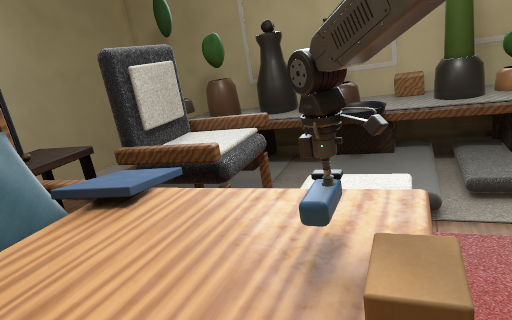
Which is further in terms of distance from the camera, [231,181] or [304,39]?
[304,39]

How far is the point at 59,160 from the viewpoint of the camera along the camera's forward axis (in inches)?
93.18

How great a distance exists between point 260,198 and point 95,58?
391.8 cm

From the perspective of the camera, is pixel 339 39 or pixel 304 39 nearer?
pixel 339 39

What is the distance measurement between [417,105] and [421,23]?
108.0cm

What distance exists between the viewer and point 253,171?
3479mm

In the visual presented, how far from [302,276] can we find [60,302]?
423mm

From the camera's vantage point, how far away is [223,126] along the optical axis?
2645 mm

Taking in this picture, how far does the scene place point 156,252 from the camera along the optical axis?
730 millimetres

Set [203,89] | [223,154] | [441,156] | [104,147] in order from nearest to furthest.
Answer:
1. [223,154]
2. [441,156]
3. [104,147]
4. [203,89]

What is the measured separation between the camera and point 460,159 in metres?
2.66

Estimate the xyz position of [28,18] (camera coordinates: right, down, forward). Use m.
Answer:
(-2.190, -1.362, 3.397)

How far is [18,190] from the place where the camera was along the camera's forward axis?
4.115 feet

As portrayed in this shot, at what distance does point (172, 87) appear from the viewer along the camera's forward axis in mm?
2471

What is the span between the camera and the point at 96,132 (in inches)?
160.93

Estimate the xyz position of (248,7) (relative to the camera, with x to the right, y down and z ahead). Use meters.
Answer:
(-0.084, -1.705, 3.945)

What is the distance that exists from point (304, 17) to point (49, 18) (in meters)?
2.63

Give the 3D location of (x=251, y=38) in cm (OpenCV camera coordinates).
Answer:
(-5.2, -139.4, 404.8)

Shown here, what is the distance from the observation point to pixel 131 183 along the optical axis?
1045 mm

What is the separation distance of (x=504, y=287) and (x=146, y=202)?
152.9cm

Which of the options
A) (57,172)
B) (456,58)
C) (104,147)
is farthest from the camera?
(104,147)

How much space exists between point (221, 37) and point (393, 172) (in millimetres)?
2655

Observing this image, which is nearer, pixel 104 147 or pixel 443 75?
pixel 443 75
